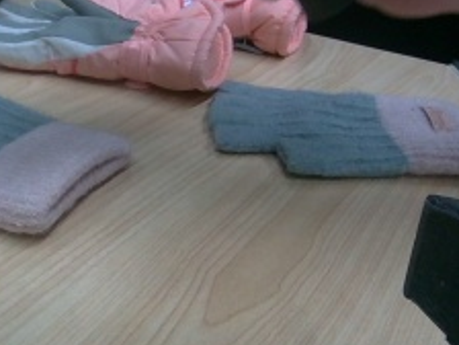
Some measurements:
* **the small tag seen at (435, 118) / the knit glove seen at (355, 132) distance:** 5.6 cm
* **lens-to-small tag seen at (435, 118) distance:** 30.0 cm
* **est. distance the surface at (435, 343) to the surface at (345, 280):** 3.6 cm
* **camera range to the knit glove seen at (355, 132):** 28.0 cm
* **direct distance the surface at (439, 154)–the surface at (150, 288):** 18.4 cm
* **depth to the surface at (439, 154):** 26.8 cm
